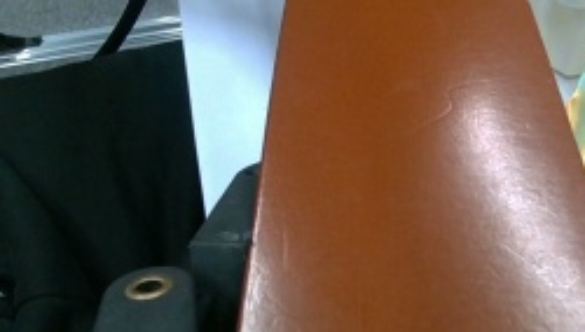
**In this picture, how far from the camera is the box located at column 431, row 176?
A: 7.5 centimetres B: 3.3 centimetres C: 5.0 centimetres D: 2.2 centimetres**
A

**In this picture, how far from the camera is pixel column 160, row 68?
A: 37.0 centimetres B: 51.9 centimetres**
A

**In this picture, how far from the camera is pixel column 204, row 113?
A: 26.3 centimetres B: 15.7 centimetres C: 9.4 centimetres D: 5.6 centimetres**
A

